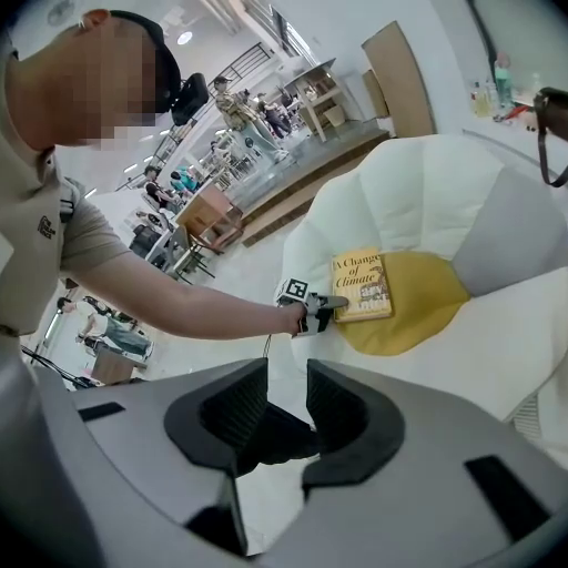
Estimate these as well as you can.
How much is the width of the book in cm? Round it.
roughly 17 cm
